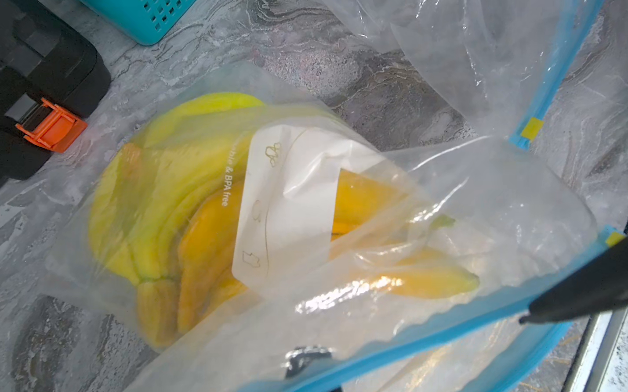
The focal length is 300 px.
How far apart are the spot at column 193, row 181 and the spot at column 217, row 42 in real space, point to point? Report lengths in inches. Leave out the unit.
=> 7.5
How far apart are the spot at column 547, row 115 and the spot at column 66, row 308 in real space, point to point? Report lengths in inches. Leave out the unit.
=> 18.6
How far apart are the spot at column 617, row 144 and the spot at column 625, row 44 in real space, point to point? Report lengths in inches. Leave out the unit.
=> 4.3
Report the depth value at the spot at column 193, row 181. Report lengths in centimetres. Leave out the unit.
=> 18.5
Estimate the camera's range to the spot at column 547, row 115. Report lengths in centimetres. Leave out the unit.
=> 28.9
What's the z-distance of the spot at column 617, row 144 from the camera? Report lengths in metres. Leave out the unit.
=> 0.281
